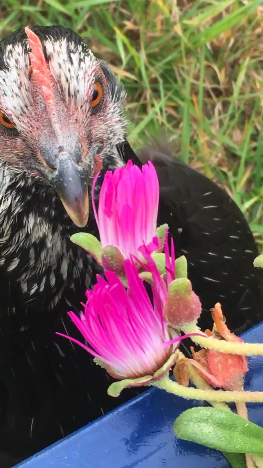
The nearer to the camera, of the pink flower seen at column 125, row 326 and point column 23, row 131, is the pink flower seen at column 125, row 326.
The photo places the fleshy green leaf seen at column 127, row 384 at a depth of sixteen centimetres.
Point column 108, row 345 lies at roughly sixteen centimetres from the camera.
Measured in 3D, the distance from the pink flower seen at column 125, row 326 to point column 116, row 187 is three centimetres.
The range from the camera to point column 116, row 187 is seventeen centimetres.
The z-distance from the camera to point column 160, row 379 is sixteen centimetres.
